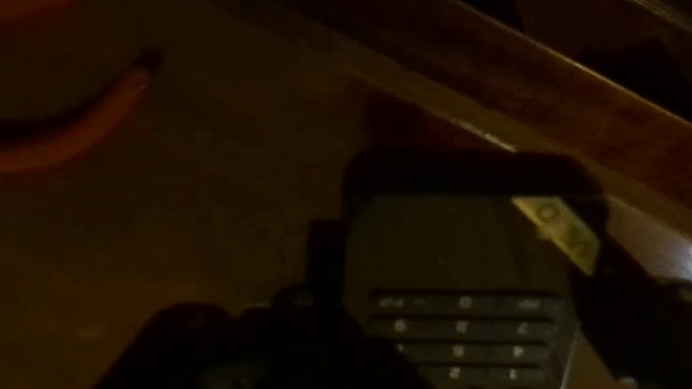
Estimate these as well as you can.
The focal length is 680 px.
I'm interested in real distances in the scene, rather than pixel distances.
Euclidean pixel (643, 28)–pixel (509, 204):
33.7 centimeters
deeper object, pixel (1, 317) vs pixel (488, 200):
pixel (1, 317)
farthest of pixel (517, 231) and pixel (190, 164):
pixel (190, 164)
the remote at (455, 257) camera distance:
15.6 centimeters
